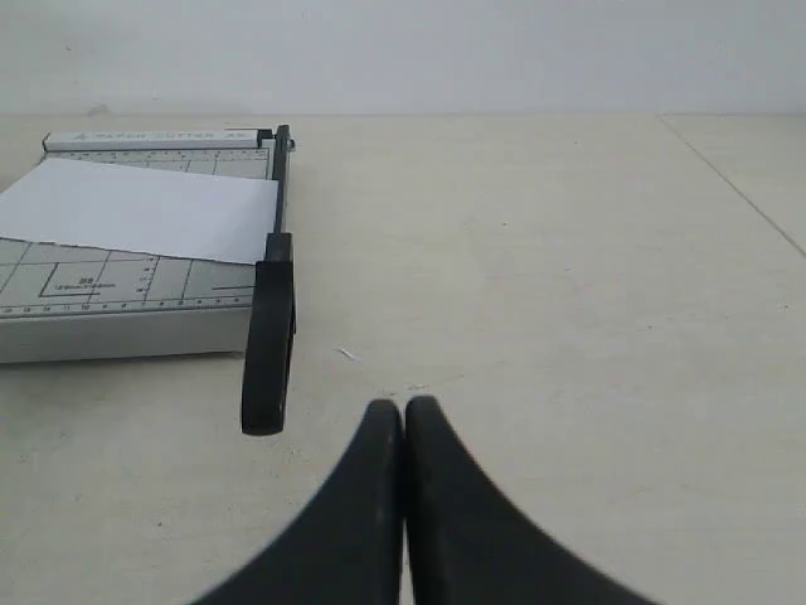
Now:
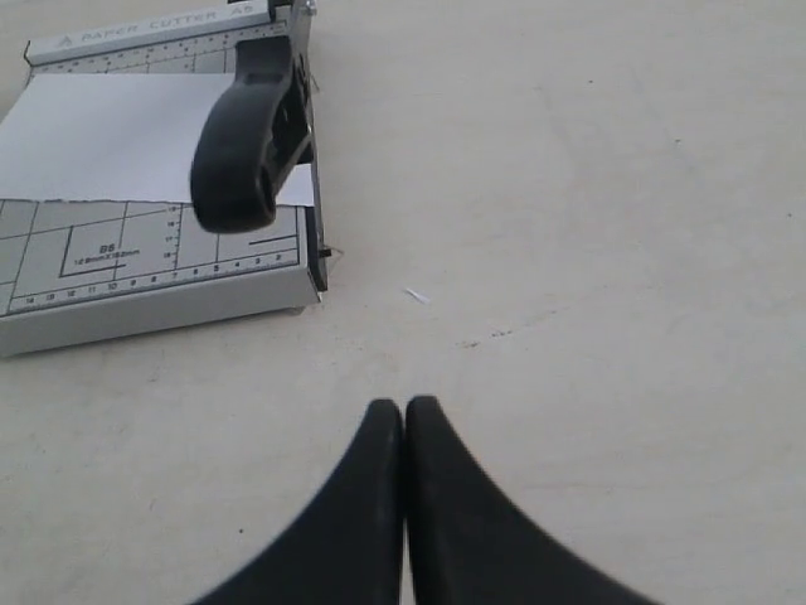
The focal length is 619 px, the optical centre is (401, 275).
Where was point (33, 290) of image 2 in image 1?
[12, 303]
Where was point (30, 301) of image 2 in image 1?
[8, 311]
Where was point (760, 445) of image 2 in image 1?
[619, 486]
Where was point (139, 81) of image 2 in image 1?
[138, 171]
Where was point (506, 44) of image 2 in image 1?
[443, 192]
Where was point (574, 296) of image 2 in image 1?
[479, 367]
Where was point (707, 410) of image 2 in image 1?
[578, 457]
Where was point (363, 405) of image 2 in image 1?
[289, 432]
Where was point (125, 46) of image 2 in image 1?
[131, 147]
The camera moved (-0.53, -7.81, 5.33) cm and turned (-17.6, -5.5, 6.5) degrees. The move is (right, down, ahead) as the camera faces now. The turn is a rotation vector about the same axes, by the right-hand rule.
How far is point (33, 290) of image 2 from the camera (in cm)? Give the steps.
In image 1: (12, 303)
Lens distortion: small
Without the rotation = (12, 303) rotated by (17.6, 5.5, -6.5) degrees = (78, 153)
Disparity in y = 153 − 290 = -137 px
Pixels from centre = 153 − 275 = -122 px
Depth = (focal length × move down − pixels from centre × move ahead) / disparity = (619 × (-7.81) − (-122) × 5.33) / (-137) = (-4834.39 − (-650.26)) / (-137) = -4184.13 / (-137) = 30.5 cm
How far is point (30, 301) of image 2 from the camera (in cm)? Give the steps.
In image 1: (8, 311)
Lens distortion: small
Without the rotation = (8, 311) rotated by (17.6, 5.5, -6.5) degrees = (76, 161)
Disparity in y = 161 − 301 = -140 px
Pixels from centre = 161 − 275 = -114 px
Depth = (focal length × move down − pixels from centre × move ahead) / disparity = (619 × (-7.81) − (-114) × 5.33) / (-140) = (-4834.39 − (-607.62)) / (-140) = -4226.77 / (-140) = 30.2 cm
